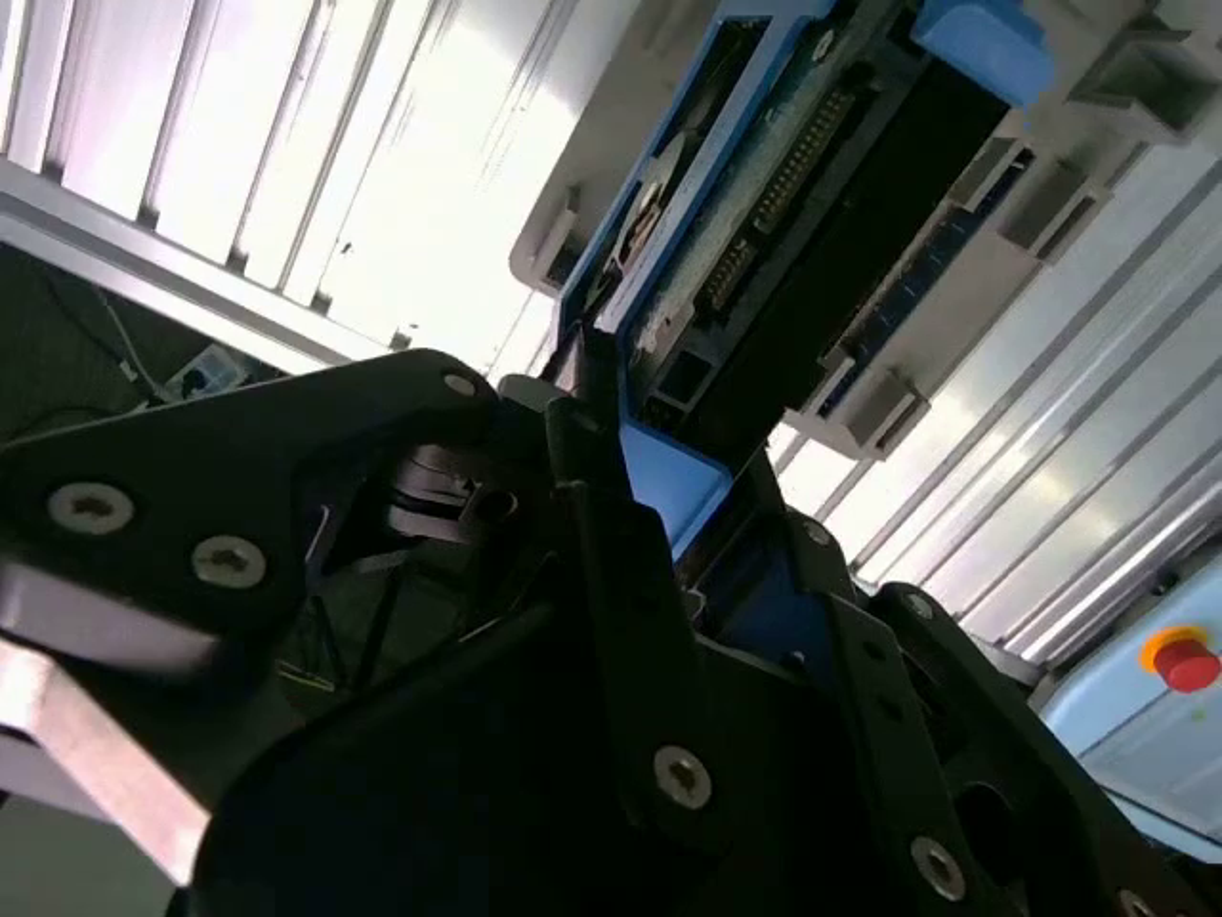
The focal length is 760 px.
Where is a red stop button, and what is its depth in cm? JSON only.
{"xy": [1186, 663], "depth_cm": 40.7}
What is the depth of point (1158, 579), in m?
0.436
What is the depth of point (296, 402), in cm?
8.9
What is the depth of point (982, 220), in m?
0.304
